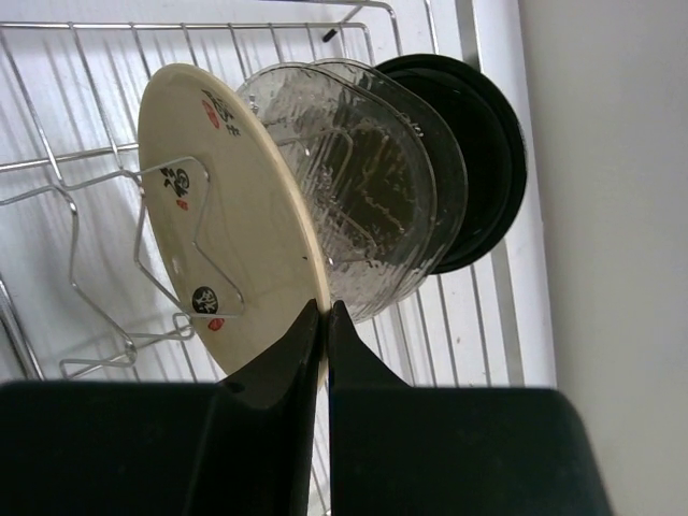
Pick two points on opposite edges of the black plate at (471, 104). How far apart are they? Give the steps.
True span ≈ 12.9 cm
Edge pixels: (437, 54), (490, 249)
Span in the image = √((490 − 437)² + (249 − 54)²) = 202 px
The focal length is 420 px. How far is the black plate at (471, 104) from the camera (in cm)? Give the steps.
Distance from the camera = focal length × true span / span in the image = 420 × 12.9 / 202 = 26.8 cm
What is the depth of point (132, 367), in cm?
26.1
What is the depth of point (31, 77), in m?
0.222
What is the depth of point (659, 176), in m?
0.473
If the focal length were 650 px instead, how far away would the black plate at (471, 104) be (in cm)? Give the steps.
Distance from the camera = focal length × true span / span in the image = 650 × 12.9 / 202 = 41.5 cm
